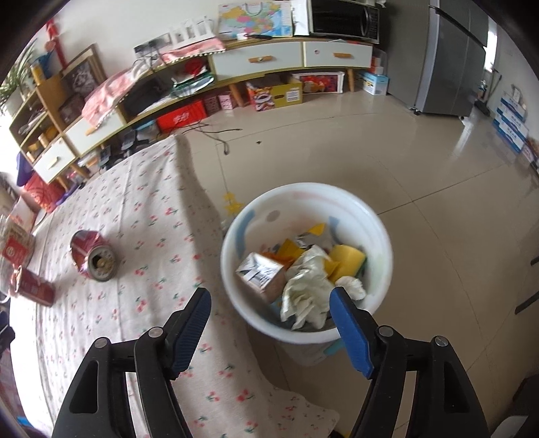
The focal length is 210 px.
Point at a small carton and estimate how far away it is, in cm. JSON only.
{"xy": [261, 275], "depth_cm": 20.8}
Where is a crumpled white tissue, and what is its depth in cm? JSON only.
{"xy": [308, 290], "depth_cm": 20.7}
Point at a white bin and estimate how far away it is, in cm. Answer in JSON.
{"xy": [362, 224], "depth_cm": 24.1}
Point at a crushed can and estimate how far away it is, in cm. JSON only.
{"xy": [93, 256], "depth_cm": 17.7}
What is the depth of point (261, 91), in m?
0.87
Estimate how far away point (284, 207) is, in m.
0.28
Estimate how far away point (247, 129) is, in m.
0.88
